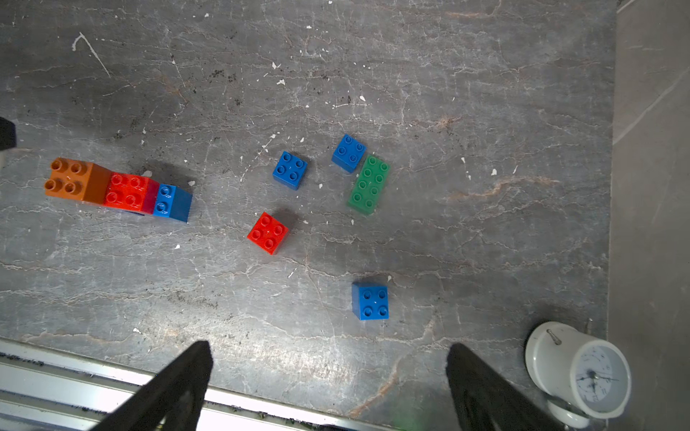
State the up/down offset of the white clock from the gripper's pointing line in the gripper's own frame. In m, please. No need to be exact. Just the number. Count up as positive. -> -0.17
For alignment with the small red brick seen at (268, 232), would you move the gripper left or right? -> left
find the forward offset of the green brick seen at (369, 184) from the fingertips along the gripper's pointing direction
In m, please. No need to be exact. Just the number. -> 0.22
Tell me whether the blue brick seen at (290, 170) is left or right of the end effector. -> left
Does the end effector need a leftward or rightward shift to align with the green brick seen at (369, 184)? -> right
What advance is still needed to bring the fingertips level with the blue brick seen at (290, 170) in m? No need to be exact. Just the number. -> 0.22
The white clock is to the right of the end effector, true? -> Yes.
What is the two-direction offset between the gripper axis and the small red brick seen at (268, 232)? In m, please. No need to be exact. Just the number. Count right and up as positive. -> [-0.07, -0.04]
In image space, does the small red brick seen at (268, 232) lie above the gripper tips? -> Yes.
